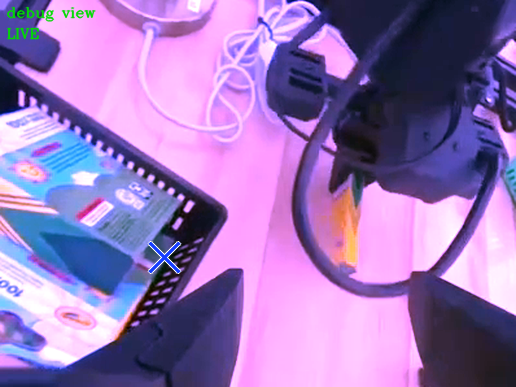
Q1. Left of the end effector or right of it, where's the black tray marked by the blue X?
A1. Left

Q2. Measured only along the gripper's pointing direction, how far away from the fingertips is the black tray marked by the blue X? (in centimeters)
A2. 12.8 cm

